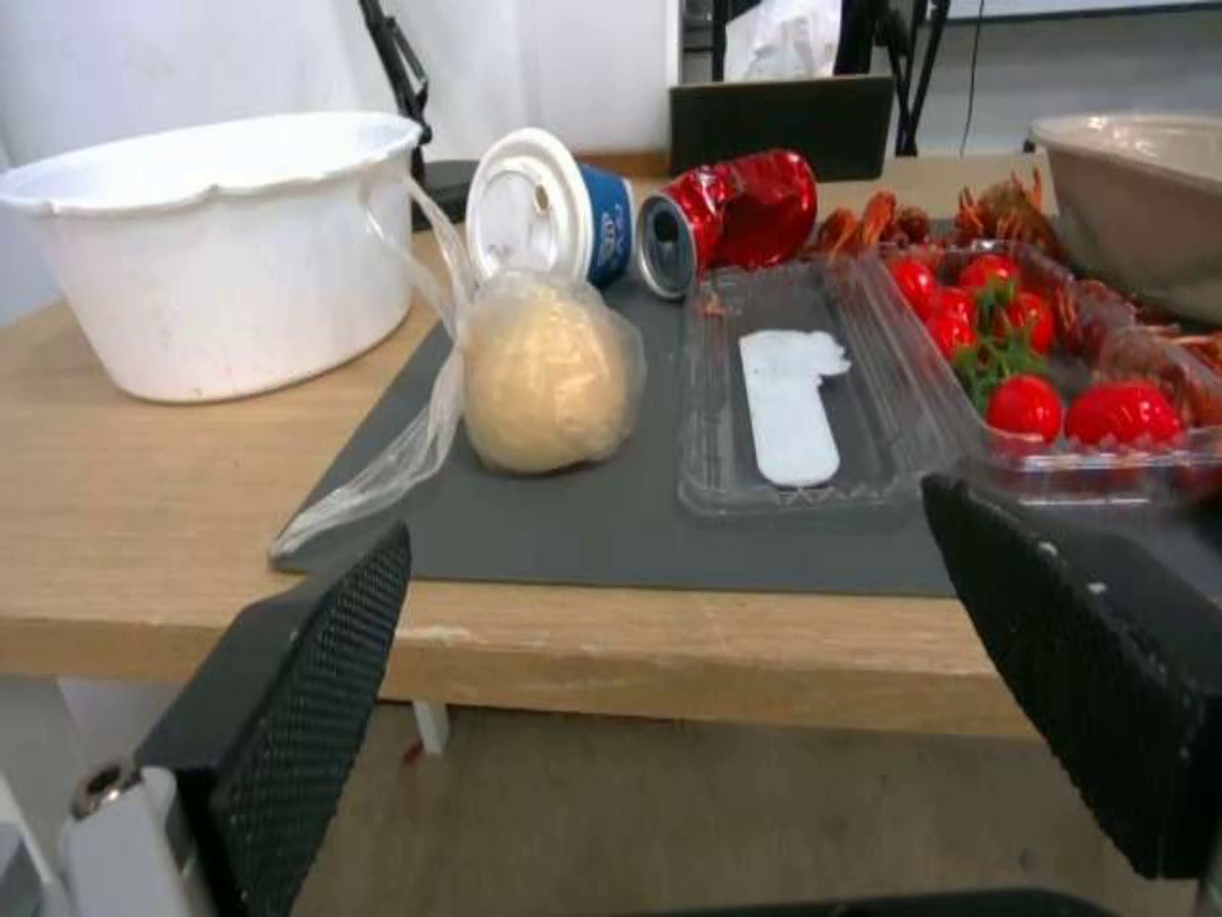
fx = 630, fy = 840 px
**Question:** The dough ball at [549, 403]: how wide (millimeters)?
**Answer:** ~79 millimeters.

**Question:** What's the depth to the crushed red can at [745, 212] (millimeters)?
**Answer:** ~426 millimeters.

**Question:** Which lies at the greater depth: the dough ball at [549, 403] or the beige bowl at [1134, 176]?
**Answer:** The beige bowl.

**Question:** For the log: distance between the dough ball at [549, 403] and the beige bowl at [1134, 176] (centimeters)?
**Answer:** ~34.3 centimeters.

